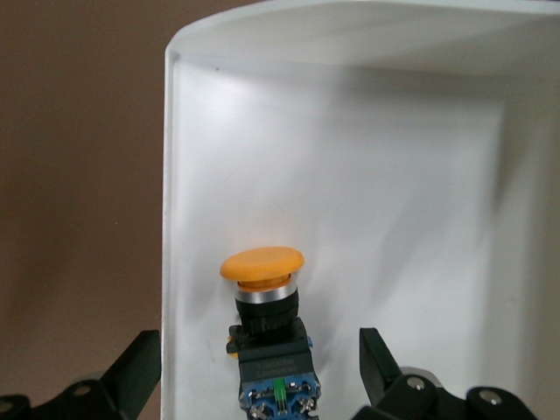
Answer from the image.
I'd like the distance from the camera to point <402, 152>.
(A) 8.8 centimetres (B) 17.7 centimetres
(B)
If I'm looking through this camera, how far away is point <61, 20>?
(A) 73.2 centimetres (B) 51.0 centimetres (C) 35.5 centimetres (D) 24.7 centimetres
(C)
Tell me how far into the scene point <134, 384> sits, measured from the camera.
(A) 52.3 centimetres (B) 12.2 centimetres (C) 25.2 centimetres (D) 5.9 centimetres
(B)
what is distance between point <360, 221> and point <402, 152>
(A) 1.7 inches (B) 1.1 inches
(A)
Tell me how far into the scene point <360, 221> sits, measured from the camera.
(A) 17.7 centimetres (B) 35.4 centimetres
(A)
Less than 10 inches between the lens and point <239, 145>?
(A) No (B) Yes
(B)
